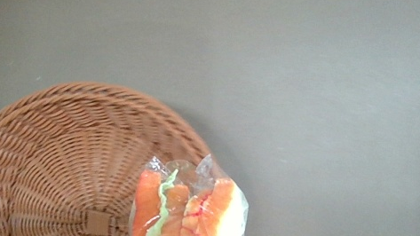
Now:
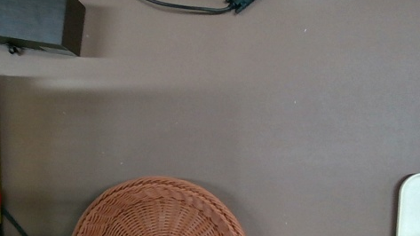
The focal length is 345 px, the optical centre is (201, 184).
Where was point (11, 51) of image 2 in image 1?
out of view
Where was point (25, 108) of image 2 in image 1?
out of view
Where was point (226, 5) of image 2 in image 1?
out of view
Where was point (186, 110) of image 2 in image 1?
out of view
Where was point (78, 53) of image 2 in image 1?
out of view
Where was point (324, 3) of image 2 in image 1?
out of view
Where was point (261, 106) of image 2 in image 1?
out of view
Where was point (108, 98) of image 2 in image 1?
out of view
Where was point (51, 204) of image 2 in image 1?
out of view
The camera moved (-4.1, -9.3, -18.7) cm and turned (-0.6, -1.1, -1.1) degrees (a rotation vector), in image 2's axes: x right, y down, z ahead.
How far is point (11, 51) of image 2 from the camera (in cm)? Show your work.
Match in image 1: out of view, so can't triangulate
Depth: about 56.2 cm
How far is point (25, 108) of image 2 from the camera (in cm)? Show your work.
Match in image 1: out of view, so can't triangulate
Depth: about 58.4 cm
